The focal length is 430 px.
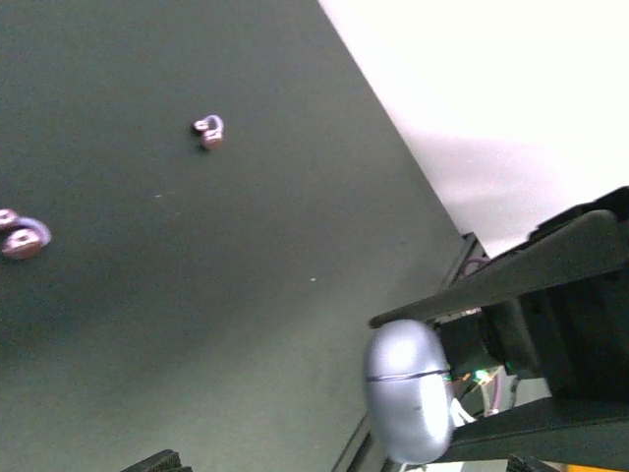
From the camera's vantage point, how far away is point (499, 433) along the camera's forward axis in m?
0.144

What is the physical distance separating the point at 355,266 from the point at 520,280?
12.22 inches

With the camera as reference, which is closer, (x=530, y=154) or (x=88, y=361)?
(x=88, y=361)

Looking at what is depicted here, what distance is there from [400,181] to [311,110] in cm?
17.7

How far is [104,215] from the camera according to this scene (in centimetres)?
28.3

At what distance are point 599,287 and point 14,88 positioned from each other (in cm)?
33.7

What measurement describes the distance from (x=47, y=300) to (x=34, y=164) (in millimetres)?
85

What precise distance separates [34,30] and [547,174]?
655 millimetres

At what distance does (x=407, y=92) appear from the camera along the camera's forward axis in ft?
2.338

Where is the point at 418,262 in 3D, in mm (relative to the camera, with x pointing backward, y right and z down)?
(-555, 137, 34)

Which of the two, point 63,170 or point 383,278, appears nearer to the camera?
point 63,170

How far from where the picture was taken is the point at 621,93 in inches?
22.20

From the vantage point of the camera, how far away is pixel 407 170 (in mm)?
655

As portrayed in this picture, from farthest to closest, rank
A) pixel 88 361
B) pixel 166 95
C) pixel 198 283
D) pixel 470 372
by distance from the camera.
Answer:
1. pixel 470 372
2. pixel 166 95
3. pixel 198 283
4. pixel 88 361

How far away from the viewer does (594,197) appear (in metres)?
0.624

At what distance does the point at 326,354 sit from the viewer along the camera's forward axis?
14.50 inches

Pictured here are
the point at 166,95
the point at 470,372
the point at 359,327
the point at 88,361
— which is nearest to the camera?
the point at 88,361

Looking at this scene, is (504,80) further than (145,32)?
Yes

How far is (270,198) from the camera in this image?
40.4cm

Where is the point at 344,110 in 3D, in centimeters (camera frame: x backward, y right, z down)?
(-58.8, 4.2, -17.2)

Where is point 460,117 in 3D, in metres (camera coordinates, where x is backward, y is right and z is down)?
(-0.683, 0.239, -0.193)

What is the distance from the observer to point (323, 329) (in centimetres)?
37.8

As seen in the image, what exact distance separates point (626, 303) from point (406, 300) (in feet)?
1.184
